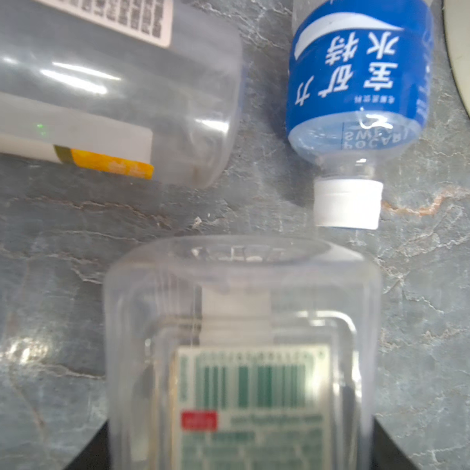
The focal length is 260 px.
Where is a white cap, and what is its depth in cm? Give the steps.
Pixel: (346, 199)
Edges: (314, 200), (380, 205)
Apparent span = sqrt((380 - 314)^2 + (205 - 200)^2) = 66 px
True span: about 2.9 cm
Depth = focal length * true span / apparent span = 260 * 2.9 / 66 = 11.4 cm
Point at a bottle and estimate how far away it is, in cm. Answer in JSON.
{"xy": [360, 69], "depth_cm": 10.2}
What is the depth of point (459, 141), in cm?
21.9
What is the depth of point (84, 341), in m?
0.12
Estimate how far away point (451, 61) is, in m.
0.21
